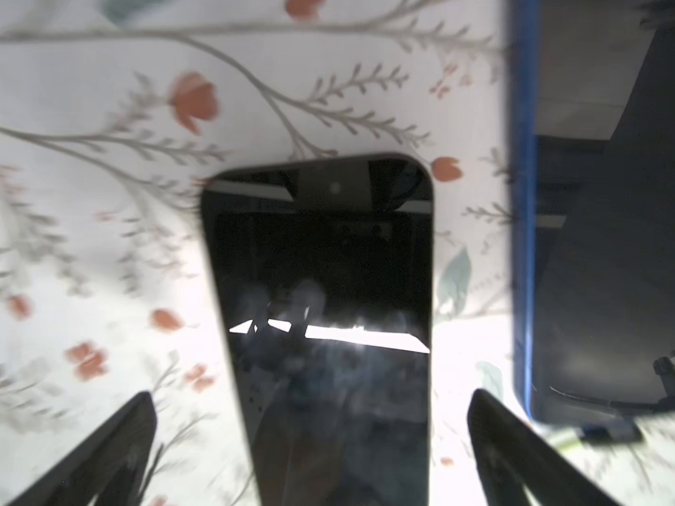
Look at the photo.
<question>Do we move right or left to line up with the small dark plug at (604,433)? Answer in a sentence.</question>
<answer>With the gripper as reference, the small dark plug at (604,433) sits to the right.</answer>
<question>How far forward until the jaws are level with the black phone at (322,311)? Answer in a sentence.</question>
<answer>The along-axis distance from the fingertips to the black phone at (322,311) works out to 26 millimetres.</answer>
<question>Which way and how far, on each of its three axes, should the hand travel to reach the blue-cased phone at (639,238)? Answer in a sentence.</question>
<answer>The end effector reaches the blue-cased phone at (639,238) with its fingertips after moving 99 millimetres to the right, 43 millimetres up and 20 millimetres forward.</answer>
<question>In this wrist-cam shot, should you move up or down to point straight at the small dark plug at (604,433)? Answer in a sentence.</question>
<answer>For the fingers to point right at the small dark plug at (604,433), the wrist-cam view says move down.</answer>
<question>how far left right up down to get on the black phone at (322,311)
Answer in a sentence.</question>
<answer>The horizontal and vertical correction to target the black phone at (322,311) is 5 millimetres to the right and 12 millimetres up.</answer>
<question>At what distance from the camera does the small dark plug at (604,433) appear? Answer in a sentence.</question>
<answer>From the lens, the small dark plug at (604,433) is about 119 millimetres away.</answer>
